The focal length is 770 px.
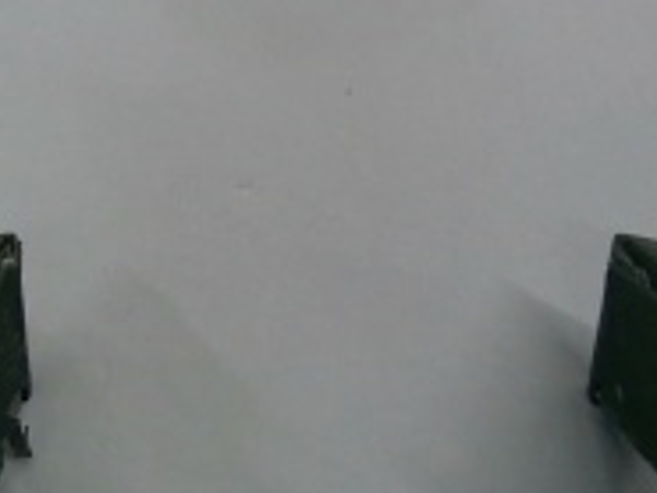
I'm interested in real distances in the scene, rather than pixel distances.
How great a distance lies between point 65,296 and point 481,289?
60 millimetres

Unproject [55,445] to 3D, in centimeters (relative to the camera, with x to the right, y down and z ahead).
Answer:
(-3.6, 2.6, 9.7)

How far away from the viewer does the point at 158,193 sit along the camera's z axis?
11.7cm

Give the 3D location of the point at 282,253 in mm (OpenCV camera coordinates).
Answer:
(-7, 1, 114)

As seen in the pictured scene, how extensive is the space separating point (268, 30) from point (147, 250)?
47mm

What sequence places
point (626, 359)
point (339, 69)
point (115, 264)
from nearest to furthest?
point (626, 359) → point (115, 264) → point (339, 69)

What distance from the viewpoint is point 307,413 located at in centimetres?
10.3

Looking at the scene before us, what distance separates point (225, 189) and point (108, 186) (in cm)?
1.8

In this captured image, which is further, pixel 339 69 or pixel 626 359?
pixel 339 69

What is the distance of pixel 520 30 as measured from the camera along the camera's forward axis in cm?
13.9

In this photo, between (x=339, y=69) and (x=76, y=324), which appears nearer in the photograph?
(x=76, y=324)

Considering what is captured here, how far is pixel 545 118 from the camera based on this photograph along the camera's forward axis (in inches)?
5.13

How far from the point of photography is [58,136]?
120mm

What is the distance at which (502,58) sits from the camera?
0.14m

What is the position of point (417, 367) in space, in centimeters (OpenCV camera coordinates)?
(1.2, 1.7, 10.8)

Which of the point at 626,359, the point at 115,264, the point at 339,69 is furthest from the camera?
the point at 339,69

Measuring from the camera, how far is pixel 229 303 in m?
0.11

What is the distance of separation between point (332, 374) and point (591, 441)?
3.5 centimetres

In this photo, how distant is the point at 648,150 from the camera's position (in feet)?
0.42

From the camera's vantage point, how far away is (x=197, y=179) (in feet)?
0.39

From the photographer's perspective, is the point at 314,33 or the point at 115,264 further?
the point at 314,33

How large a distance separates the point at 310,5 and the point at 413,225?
0.154 ft

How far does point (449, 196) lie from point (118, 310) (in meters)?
0.05
